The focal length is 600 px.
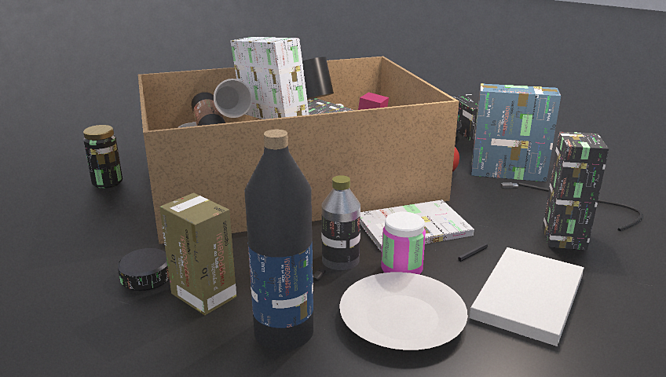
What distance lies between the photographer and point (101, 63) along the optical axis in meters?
2.37

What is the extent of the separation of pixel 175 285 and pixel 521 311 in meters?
0.54

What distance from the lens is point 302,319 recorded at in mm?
845

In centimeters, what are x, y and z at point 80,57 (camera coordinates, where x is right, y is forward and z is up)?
(-102.9, 245.1, 53.3)

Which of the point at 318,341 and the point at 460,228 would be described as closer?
the point at 318,341

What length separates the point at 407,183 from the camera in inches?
48.45

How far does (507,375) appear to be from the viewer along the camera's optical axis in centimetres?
80.9

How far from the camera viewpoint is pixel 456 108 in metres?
1.19

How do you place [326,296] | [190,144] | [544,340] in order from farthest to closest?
[190,144] → [326,296] → [544,340]

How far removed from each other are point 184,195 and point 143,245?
0.413ft

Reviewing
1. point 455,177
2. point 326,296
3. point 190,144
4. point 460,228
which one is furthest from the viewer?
point 455,177

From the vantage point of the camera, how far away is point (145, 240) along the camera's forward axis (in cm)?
113.0

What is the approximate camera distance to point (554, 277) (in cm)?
98.2

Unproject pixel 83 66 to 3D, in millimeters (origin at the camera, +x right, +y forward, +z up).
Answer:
(-963, 2323, 472)

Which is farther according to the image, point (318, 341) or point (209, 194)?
point (209, 194)

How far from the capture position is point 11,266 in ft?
3.44

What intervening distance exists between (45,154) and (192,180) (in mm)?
639

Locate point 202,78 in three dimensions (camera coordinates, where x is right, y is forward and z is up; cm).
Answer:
(-30.6, 141.0, 25.7)

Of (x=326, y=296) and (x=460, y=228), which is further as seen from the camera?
(x=460, y=228)

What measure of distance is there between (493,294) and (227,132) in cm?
52.9

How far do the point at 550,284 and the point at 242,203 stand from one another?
56.1 cm

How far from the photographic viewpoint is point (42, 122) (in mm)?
1730

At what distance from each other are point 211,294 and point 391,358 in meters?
0.29
